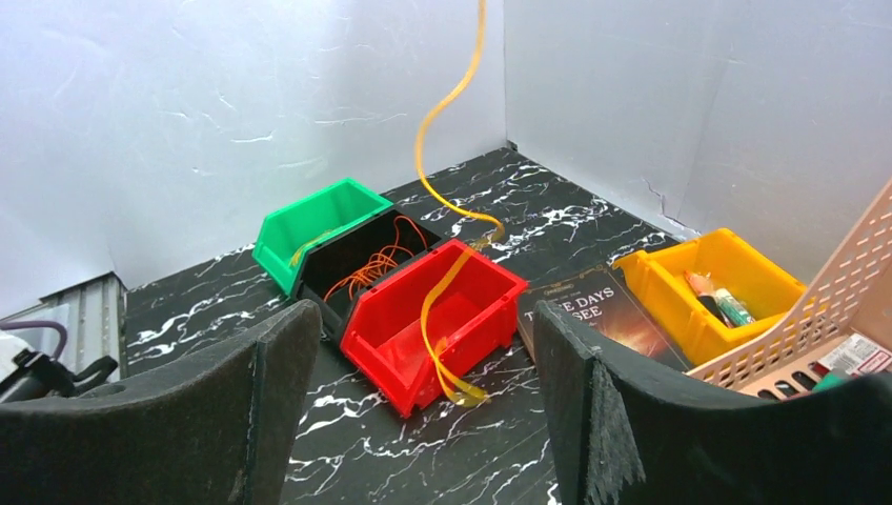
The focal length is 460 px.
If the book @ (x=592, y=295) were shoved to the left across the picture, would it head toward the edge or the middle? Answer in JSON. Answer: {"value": "the middle"}
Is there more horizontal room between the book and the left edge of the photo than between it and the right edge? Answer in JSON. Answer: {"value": "yes"}
